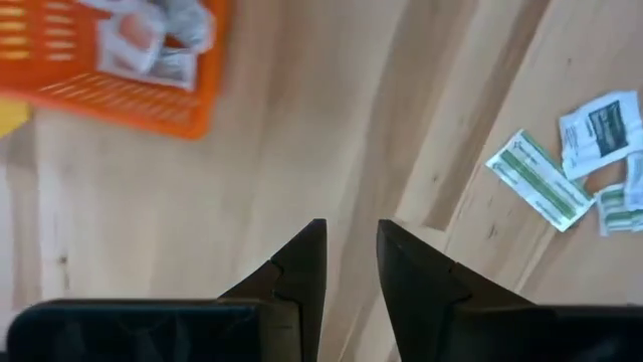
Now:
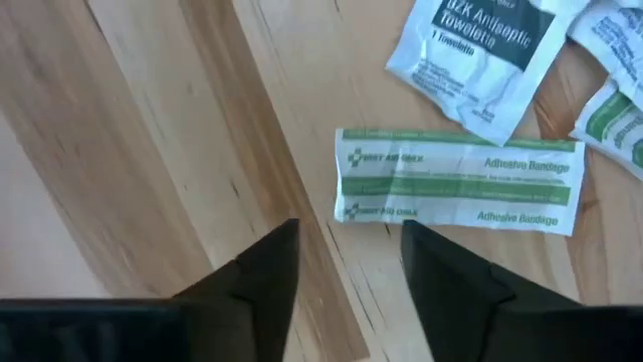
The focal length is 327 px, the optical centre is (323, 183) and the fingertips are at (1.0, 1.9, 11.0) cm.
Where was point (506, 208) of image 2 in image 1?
[548, 206]
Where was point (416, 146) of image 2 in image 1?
[539, 157]
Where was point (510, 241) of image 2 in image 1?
[535, 221]
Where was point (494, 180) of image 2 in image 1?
[553, 192]
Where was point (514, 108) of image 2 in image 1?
[585, 169]
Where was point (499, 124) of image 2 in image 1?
[574, 170]
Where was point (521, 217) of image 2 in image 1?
[550, 213]
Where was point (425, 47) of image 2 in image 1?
[578, 122]
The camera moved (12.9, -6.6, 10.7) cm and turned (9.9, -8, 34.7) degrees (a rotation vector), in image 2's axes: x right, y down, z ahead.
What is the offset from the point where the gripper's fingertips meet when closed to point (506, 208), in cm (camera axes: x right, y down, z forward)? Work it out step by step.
Same point in image 1: (548, 206)
Lens distortion: small
Corrected for the turn = (548, 206) rotated by (-9.9, 8, -34.7) degrees = (604, 104)
Shift in y = 104 − 208 = -104 px
Pixels from centre = 104 − 183 = -79 px
Depth = (focal length × move down − pixels from centre × move ahead) ÷ shift = (327 × (-6.6) − (-79) × 10.7) ÷ (-104) = (-2158.2 − (-845.3)) ÷ (-104) = -1312.9 ÷ (-104) = 12.6 cm
Right of the camera = (x − centre x) × depth ÷ focal length = (506 − 323) × 12.6 ÷ 327 = 7.1 cm
Down from the camera = (y − centre y) × depth ÷ focal length = (208 − 183) × 12.6 ÷ 327 = 1.0 cm
Offset = (right, down, depth) − fingertips = (7.1, 1.0, 12.6) − (1.0, 1.9, 11.0) = (6.1, -0.9, 1.6) cm
Would closing now pinch that exact spot? no
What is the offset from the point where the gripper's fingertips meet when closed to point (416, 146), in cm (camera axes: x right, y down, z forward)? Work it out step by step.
Same point in image 1: (539, 157)
Lens distortion: small
Corrected for the turn = (539, 157) rotated by (-9.9, 8, -34.7) degrees = (558, 70)
Shift in x = 558 − 416 = 142 px
Pixels from centre = 558 − 323 = 235 px
Depth = (focal length × move right − pixels from centre × move ahead) ÷ shift = (327 × 12.9 − 235 × 10.7) ÷ 142 = (4218.3 − 2514.5) ÷ 142 = 1703.8 ÷ 142 = 12.0 cm
Right of the camera = (x − centre x) × depth ÷ focal length = (416 − 323) × 12.0 ÷ 327 = 3.4 cm
Down from the camera = (y − centre y) × depth ÷ focal length = (146 − 183) × 12.0 ÷ 327 = -1.4 cm
Offset = (right, down, depth) − fingertips = (3.4, -1.4, 12.0) − (1.0, 1.9, 11.0) = (2.4, -3.3, 1.0) cm
Would closing now pinch that exact spot? no
